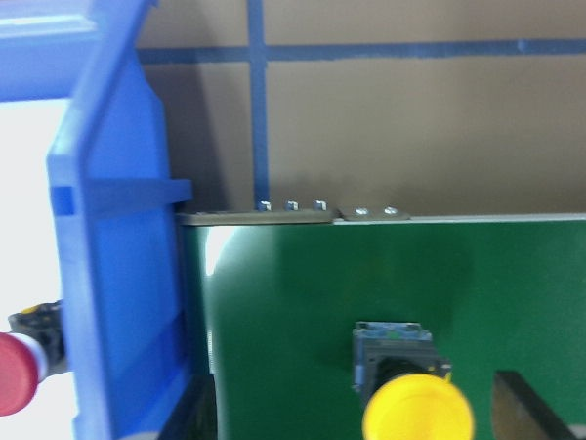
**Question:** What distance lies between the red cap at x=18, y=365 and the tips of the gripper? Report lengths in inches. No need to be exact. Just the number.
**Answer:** 6

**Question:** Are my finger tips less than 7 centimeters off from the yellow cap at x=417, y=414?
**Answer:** Yep.

